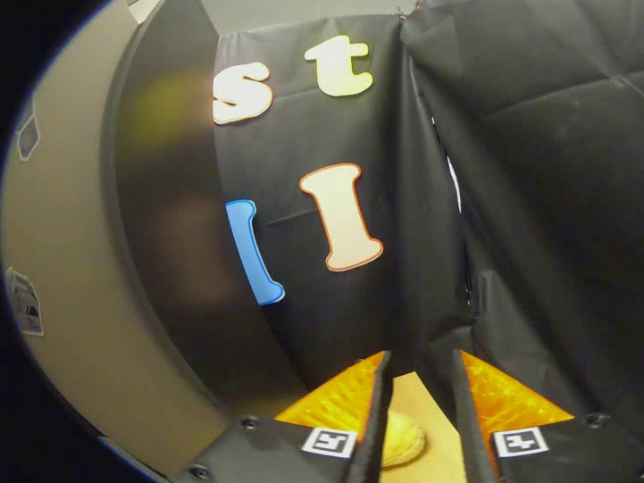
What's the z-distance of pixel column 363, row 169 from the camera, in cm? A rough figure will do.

79 cm

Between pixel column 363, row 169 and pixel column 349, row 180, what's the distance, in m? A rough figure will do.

0.06 m

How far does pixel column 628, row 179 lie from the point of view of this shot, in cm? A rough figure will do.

21 cm

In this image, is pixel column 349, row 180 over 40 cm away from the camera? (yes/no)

yes

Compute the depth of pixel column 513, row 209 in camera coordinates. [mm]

509 mm

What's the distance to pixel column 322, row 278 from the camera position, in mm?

797 mm

